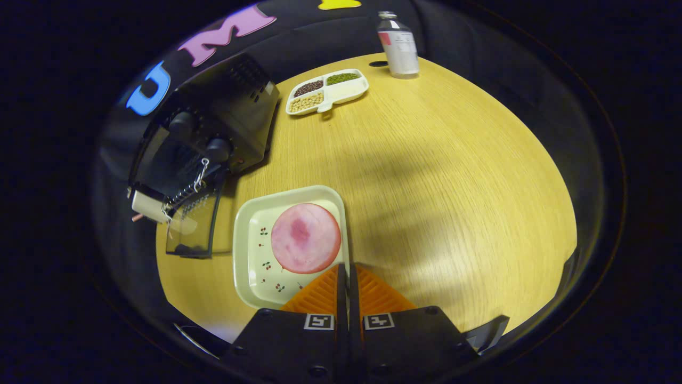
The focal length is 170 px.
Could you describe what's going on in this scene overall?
A gripper with orange and black fingers reaches over a light wooden table, seen through a wide fisheye lens. A black oven with its door open stands on the left, near a pale tray and a sectioned dish of small foods, with a bottle farther back. Colourful letters decorate the dark backdrop behind the table.

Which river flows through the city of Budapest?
The Danube

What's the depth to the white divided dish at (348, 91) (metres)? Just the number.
0.244

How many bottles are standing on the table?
There is one bottle on the table.

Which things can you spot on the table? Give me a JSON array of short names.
["black toaster oven", "divided dish", "bottle", "square tray", "pink round object"]

